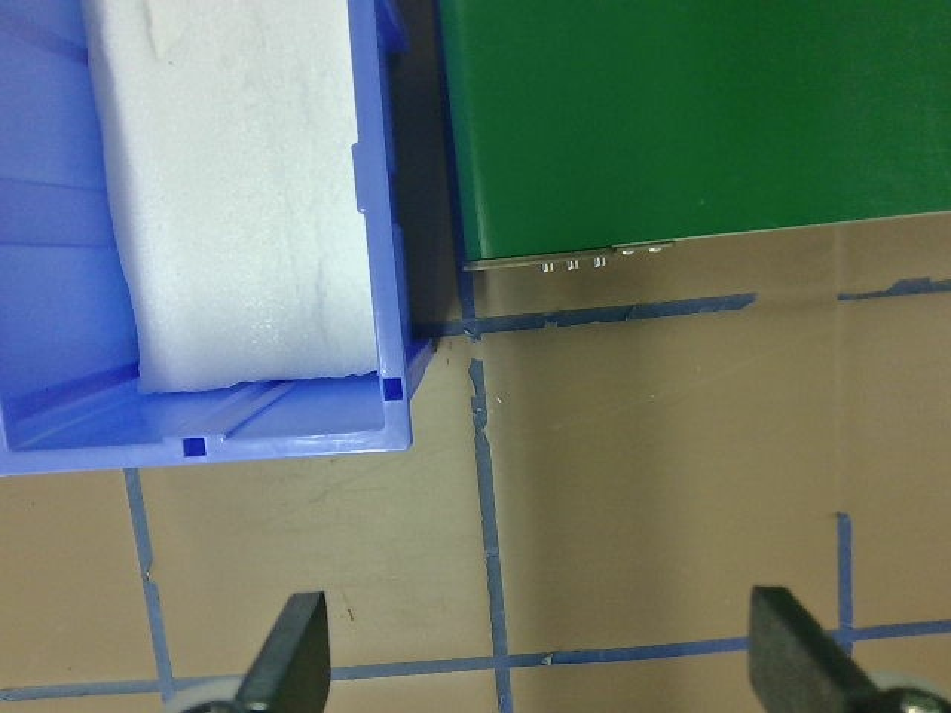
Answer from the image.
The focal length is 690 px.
the foam at <226, 95> along-axis offset from the jaw tips = 259 millimeters
left or right from the gripper to the foam at <226, 95> = left
